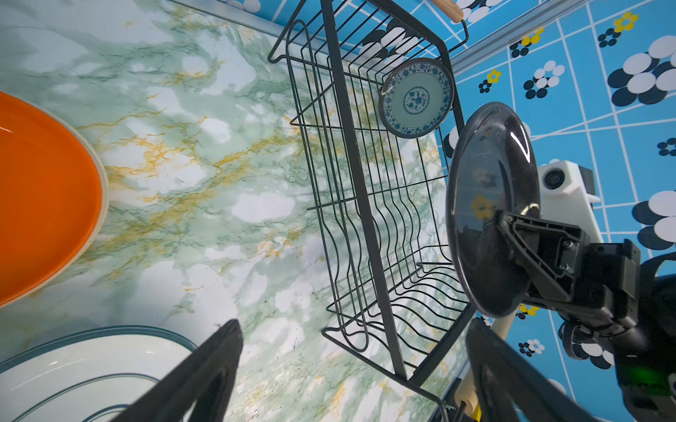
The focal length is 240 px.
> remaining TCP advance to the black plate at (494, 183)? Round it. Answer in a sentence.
Along the tool axis, the black plate at (494, 183) sits beyond the tool tip by 13 centimeters.
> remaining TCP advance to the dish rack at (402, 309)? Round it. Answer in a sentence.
Along the tool axis, the dish rack at (402, 309) sits beyond the tool tip by 28 centimeters.
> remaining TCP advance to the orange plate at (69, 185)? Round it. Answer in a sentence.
Along the tool axis, the orange plate at (69, 185) sits beyond the tool tip by 12 centimeters.
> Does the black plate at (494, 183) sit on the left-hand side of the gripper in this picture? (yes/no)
No.
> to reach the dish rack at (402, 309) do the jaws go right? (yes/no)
Yes.
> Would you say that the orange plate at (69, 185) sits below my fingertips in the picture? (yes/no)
No.
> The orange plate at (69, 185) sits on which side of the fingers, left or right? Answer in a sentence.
With respect to the fingers, the orange plate at (69, 185) is located on the left.
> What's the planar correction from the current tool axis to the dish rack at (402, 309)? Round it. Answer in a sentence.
In the gripper frame, pointing the fingers straight at the dish rack at (402, 309) calls for a shift of 11 centimeters to the right and 33 centimeters down.
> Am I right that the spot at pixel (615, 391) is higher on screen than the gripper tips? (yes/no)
No.
